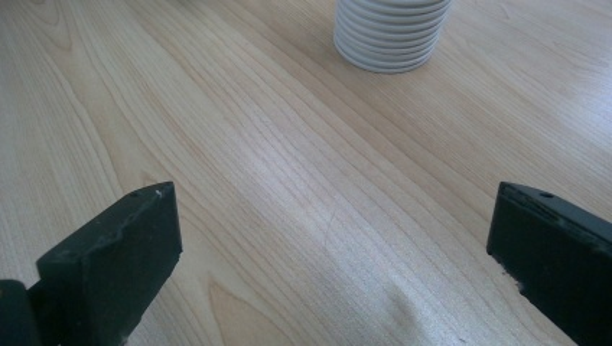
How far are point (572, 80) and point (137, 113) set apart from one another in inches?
11.09

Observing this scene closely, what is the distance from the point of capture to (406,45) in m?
0.193

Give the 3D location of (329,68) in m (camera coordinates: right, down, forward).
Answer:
(0.017, -0.071, 0.214)

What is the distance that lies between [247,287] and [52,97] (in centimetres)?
18.4

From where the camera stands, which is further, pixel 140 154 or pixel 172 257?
pixel 140 154

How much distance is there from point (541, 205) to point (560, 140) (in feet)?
0.477

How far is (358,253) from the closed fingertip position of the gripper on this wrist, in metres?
0.048

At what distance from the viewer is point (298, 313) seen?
13.3 cm

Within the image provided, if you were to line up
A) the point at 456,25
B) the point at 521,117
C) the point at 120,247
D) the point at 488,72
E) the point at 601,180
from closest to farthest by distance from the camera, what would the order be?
the point at 120,247 < the point at 601,180 < the point at 521,117 < the point at 488,72 < the point at 456,25

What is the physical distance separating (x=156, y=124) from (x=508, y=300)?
0.204m

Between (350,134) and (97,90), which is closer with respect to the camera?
(350,134)

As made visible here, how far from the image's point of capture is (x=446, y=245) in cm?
14.7

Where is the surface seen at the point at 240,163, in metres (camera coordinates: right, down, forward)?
(-0.036, -0.005, 0.173)

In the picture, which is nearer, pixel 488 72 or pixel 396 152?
pixel 396 152

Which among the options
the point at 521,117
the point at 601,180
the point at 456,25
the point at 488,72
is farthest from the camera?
the point at 456,25

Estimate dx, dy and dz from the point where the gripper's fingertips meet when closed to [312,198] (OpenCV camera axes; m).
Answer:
(-0.005, 0.007, 0.049)

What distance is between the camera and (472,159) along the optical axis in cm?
17.3

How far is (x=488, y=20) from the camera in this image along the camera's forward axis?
0.794ft

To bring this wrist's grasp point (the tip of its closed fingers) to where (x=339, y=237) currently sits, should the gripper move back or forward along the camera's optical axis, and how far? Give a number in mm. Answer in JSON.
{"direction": "forward", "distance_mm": 38}

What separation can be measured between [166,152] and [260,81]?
76 millimetres

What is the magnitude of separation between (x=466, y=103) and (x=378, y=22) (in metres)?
0.074

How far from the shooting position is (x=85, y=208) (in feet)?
0.525

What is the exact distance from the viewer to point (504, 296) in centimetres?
13.5

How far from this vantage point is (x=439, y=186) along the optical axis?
164mm

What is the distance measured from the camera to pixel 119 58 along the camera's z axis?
223 millimetres

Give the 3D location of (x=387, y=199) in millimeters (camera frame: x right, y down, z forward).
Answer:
(42, 14, 160)

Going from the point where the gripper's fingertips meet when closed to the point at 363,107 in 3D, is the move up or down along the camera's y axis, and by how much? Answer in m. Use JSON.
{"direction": "up", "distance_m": 0.047}
